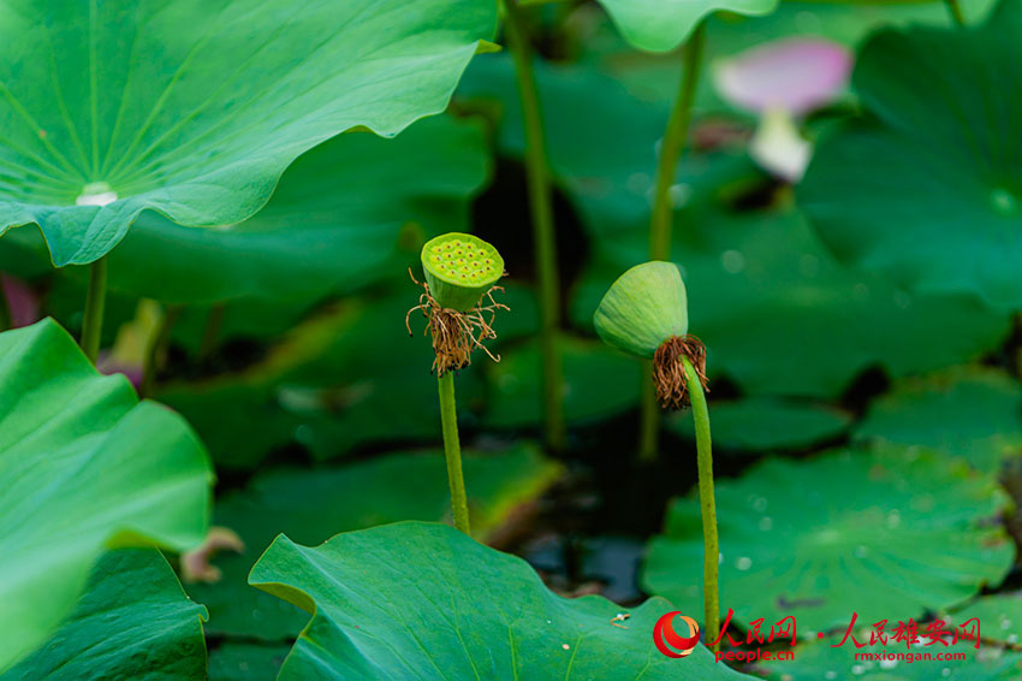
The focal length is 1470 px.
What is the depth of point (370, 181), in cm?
132.1
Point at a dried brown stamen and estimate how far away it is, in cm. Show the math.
Position in the image: (456, 329)
Opposite edges: (405, 315), (495, 337)
Span in the image = √((495 − 405)² + (337 − 315)²) = 93 px
True span ≈ 6.0 cm
Distance = focal length × true span ÷ span in the image = 1470 × 6.0 ÷ 93 = 94.8 cm
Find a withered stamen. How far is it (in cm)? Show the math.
Position in the image: (677, 369)
Opposite edges: (666, 408), (687, 336)
Span in the image = √((687 − 666)² + (408 − 336)²) = 75 px
True span ≈ 5.0 cm
Distance = focal length × true span ÷ span in the image = 1470 × 5.0 ÷ 75 = 98.0 cm
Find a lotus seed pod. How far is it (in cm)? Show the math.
Position in the image: (643, 309)
Opposite edges: (608, 344), (681, 273)
Span in the image = √((681 − 608)² + (344 − 273)²) = 102 px
True span ≈ 6.6 cm
Distance = focal length × true span ÷ span in the image = 1470 × 6.6 ÷ 102 = 95.1 cm
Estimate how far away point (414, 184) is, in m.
1.319
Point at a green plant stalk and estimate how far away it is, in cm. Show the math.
Position in the image: (664, 213)
Opposite edges: (642, 459), (700, 22)
Span in the image = √((700 − 642)² + (459 − 22)²) = 441 px
True span ≈ 38.9 cm
Distance = focal length × true span ÷ span in the image = 1470 × 38.9 ÷ 441 = 129.7 cm
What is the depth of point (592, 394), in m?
1.491
